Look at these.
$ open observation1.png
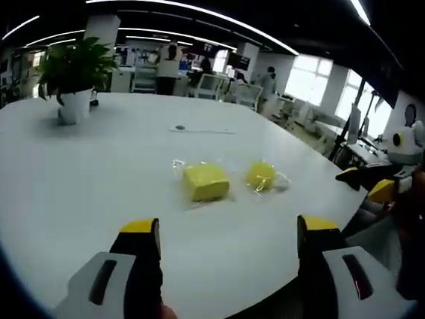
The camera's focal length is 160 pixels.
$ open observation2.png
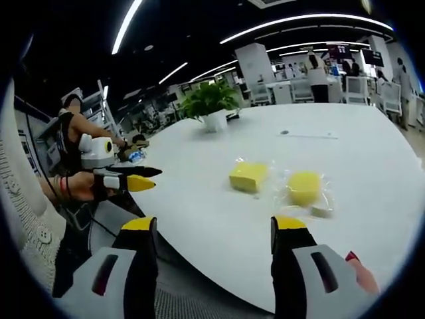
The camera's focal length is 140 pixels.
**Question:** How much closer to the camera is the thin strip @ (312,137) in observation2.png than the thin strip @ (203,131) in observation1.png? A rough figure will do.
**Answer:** 7 inches.

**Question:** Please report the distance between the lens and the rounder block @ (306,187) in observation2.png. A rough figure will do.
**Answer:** 10 inches.

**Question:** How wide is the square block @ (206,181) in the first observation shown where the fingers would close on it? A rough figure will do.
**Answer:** 4 inches.

